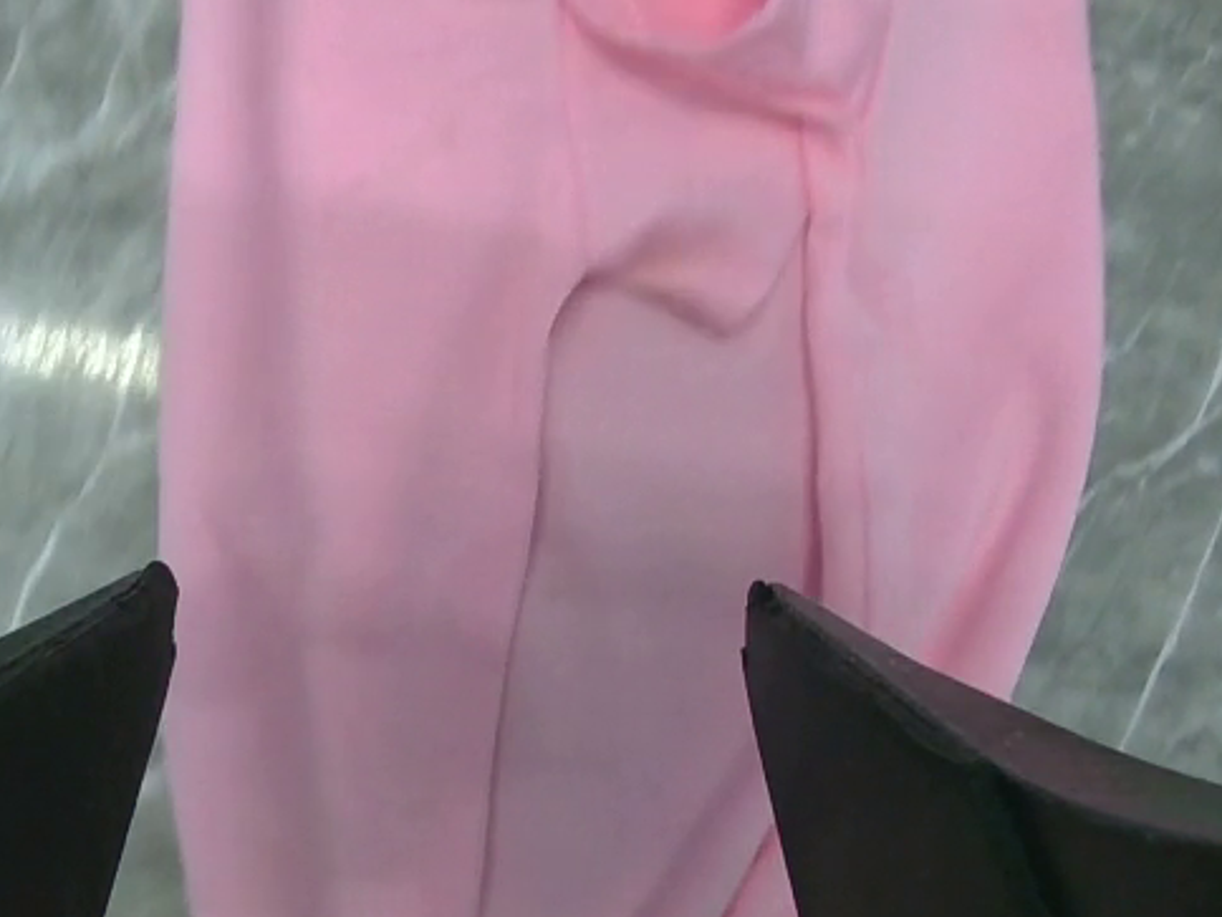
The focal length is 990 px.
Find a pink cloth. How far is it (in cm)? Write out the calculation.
Position in the image: (637, 215)
Edges: (162, 474), (1081, 474)
Size in the image = 1081 - 162 = 919 px
Real size ≈ 24.2 cm
Distance from the camera = focal length * real size / size in the image = 990 * 24.2 / 919 = 26.1 cm
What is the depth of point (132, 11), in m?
0.222
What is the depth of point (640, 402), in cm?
25.1
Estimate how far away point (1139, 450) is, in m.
0.289
